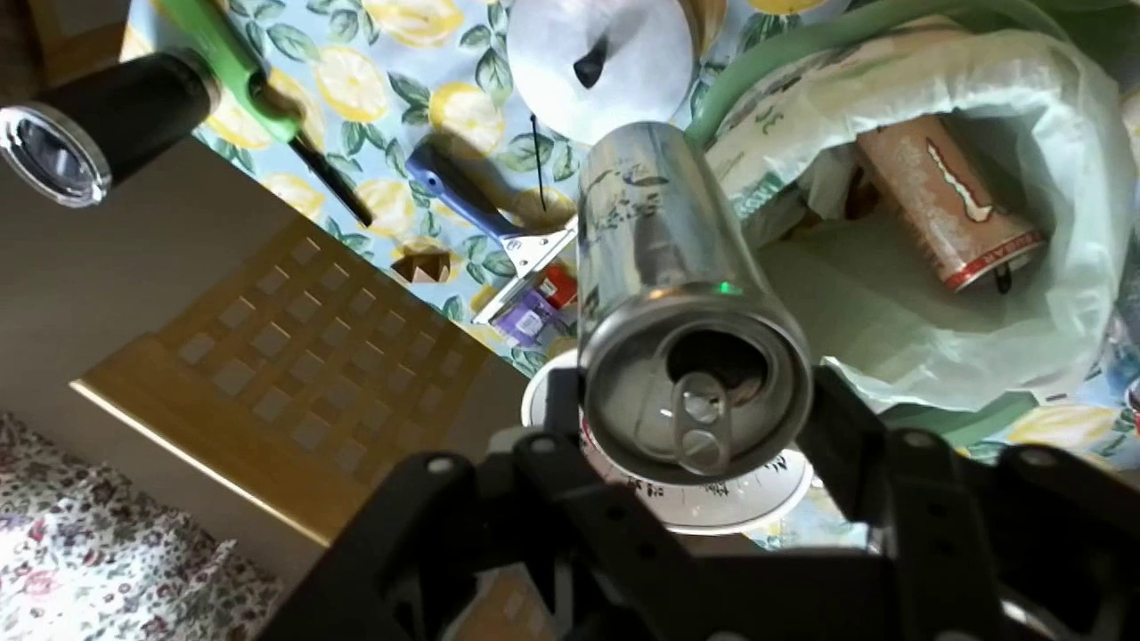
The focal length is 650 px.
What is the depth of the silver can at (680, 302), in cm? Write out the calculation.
Physical size ≈ 4.8 cm
Opposite edges: (580, 310), (773, 295)
Size in the image = √((773 - 580)² + (310 - 295)²) = 194 px
Depth = focal length · physical size / size in the image = 650 · 4.8 / 194 = 16.1 cm
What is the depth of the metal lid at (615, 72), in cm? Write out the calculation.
Physical size ≈ 15.0 cm
Opposite edges: (511, 72), (694, 72)
Size in the image = 694 - 511 = 183 px
Depth = focal length · physical size / size in the image = 650 · 15.0 / 183 = 53.3 cm
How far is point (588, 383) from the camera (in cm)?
15.3
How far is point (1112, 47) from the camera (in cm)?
43.7
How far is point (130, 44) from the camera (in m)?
0.658
